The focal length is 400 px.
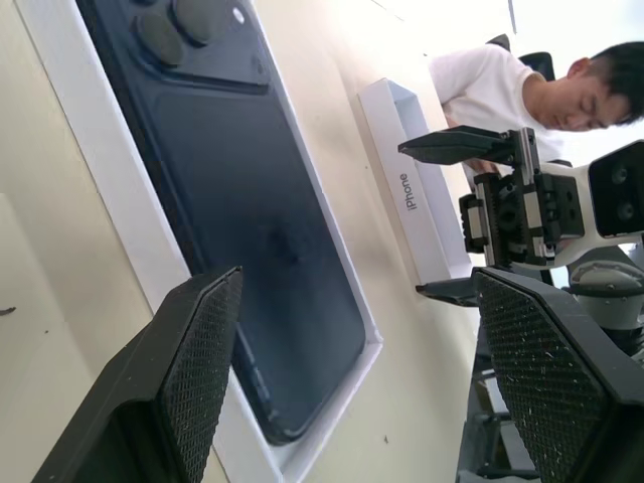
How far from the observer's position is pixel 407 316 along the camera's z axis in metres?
0.32

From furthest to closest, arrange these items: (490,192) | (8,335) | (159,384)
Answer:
(490,192)
(8,335)
(159,384)

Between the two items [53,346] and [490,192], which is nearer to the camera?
[53,346]

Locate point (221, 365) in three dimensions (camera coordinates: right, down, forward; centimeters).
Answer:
(-2.2, 2.7, 8.6)

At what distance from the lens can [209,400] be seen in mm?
77

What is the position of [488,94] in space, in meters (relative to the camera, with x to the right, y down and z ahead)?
(0.406, -0.364, 0.955)

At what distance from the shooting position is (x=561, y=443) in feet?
0.21

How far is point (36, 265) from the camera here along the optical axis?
4.13 inches

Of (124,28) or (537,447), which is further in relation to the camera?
(124,28)

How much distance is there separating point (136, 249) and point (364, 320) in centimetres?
13.7

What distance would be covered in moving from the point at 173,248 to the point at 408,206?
0.976 ft

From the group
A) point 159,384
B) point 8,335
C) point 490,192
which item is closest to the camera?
point 159,384

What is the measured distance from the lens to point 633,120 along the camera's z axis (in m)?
0.91

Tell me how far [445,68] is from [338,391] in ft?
3.17

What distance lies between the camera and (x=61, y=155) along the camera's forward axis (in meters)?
0.12

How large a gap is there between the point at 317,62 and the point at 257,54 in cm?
15.2

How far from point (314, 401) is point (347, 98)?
29.0 centimetres

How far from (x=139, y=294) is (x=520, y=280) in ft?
0.36

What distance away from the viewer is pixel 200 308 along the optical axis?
0.242 feet

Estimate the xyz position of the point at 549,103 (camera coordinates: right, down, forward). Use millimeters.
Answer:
(548, -337, 939)

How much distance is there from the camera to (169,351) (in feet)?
0.21

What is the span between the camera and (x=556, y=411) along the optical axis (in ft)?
0.22
